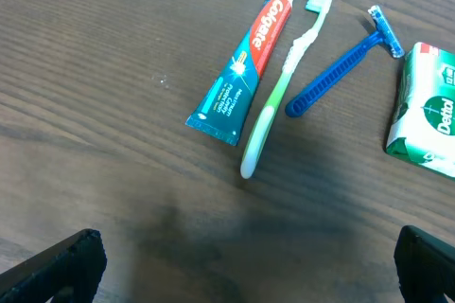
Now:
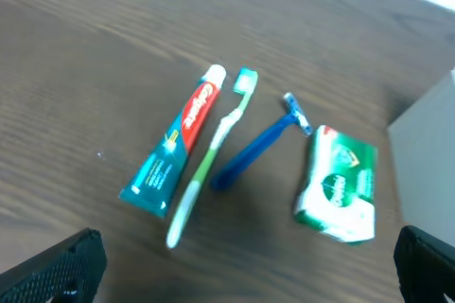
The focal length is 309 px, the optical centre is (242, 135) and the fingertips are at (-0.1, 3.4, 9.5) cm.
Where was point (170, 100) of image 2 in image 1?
[234, 22]
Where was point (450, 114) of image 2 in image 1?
out of view
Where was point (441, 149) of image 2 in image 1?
out of view
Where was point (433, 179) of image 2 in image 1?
out of view
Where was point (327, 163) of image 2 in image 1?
[430, 84]
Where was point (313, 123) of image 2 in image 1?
[404, 43]
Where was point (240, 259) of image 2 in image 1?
[322, 194]
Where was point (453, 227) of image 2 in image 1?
out of view
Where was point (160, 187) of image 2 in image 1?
[229, 114]
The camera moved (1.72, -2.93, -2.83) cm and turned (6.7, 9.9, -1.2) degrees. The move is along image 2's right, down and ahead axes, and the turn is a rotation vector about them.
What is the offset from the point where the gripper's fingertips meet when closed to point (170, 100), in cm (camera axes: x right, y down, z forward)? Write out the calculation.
Match in image 1: (234, 22)
Lens distortion: small
Without the rotation = (234, 22) rotated by (-6.7, -9.9, 1.2) degrees = (183, 59)
Parallax in y = 59 - 100 = -41 px
Pixels from centre = 59 - 135 = -76 px
Depth = (focal length × move down - pixels from centre × move ahead) / parallax = (309 × (-2.93) - (-76) × (-2.83)) / (-41) = (-905.37 - 215.08) / (-41) = -1120.45 / (-41) = 27.3 cm
Right of the camera = (x - centre x) × depth / focal length = (170 - 242) × 27.3 / 309 = -6.4 cm
Down from the camera = (y - centre y) × depth / focal length = (100 - 135) × 27.3 / 309 = -3.1 cm
Offset = (right, down, depth) - fingertips = (-6.4, -3.1, 27.3) - (-0.1, 3.4, 9.5) = (-6.3, -6.5, 17.8) cm
If I closed now, would that point be between the fingertips? no
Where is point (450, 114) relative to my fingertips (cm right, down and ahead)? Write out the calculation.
Match in image 1: out of view, so can't triangulate
Depth by eye ≈ 24.4 cm
Right of the camera ≈ 16.7 cm
Down from the camera ≈ -1.7 cm
Offset = (right, down, depth) - fingertips = (16.7, -1.7, 24.4) - (-0.1, 3.4, 9.5) = (16.8, -5.1, 14.9) cm
If I closed now, would that point be between the fingertips? no
